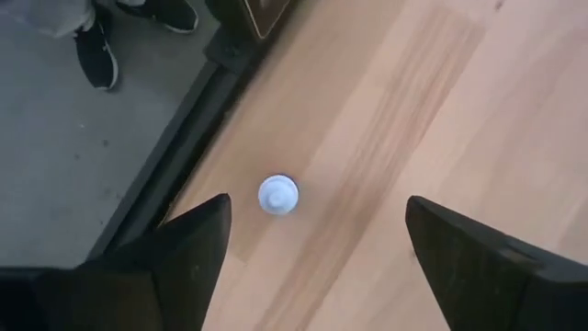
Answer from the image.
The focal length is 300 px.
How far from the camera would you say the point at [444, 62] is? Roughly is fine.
16 cm
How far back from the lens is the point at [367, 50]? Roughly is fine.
16 cm
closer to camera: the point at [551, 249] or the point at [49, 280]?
the point at [49, 280]
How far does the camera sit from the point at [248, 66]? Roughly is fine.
16 cm
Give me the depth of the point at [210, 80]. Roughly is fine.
16 cm
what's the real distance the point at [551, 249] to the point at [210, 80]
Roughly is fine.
21 cm
